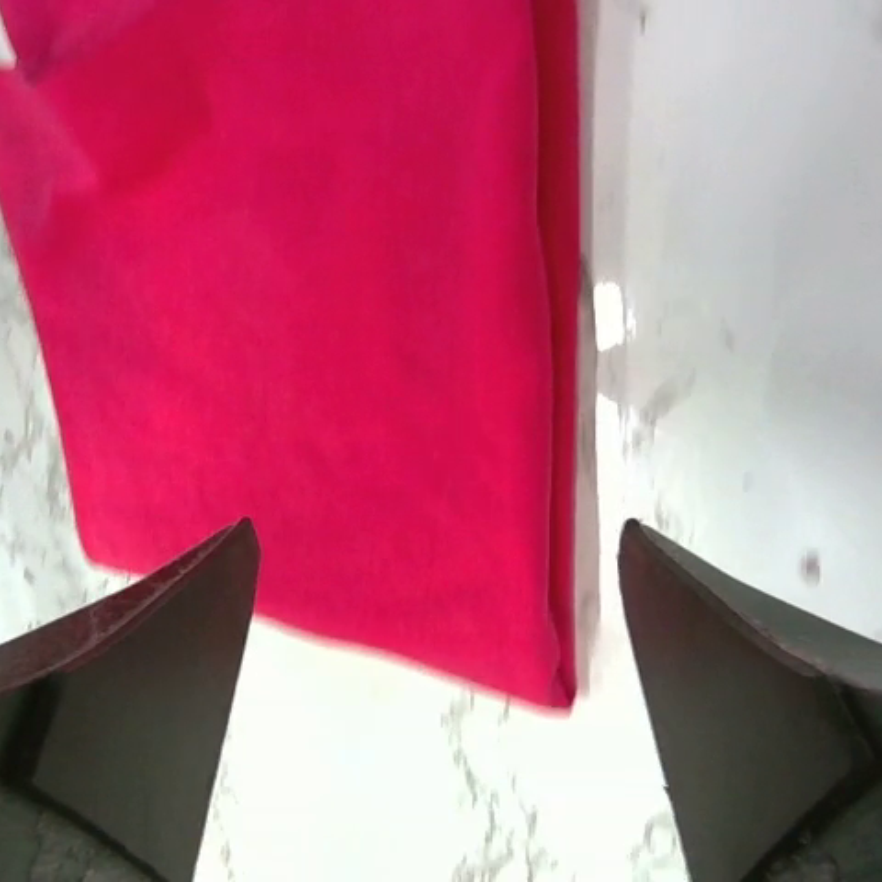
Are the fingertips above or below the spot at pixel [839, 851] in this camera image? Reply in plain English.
The fingertips appear above the spot at pixel [839, 851] in the camera image.

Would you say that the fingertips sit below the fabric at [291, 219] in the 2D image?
Yes.

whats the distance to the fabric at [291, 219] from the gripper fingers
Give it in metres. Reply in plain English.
The separation between the fingertips and the fabric at [291, 219] measures 0.127 m.

